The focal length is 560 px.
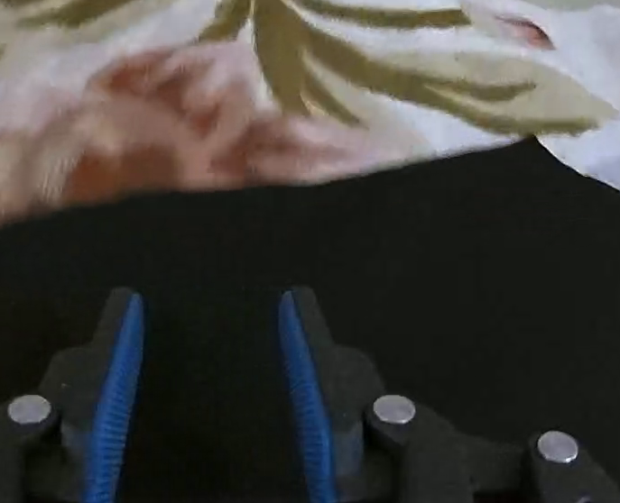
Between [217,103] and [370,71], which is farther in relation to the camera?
[370,71]

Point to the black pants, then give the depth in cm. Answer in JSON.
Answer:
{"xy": [486, 260], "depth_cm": 21.8}

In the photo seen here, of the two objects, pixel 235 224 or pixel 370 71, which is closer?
pixel 235 224

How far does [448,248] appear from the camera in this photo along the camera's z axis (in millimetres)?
216

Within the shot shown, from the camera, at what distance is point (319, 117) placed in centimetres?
26.2

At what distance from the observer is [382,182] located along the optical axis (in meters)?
0.23

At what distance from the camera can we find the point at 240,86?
0.806ft

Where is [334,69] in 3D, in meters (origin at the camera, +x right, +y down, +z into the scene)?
(0.015, -0.097, 0.288)

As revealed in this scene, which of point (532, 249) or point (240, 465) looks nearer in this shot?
point (240, 465)

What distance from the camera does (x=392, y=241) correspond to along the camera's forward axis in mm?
211

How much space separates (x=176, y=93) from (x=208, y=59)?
3.4cm

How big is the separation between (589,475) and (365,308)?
0.12 m

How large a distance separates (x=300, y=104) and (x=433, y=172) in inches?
2.93

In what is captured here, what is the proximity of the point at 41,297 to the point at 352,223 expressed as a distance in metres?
0.11

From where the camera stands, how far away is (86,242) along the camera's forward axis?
0.17 metres

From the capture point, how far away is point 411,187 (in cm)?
22.8

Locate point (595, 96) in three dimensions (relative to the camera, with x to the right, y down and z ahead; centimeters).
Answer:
(19.6, -9.3, 32.8)

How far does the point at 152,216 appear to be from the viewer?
187 mm
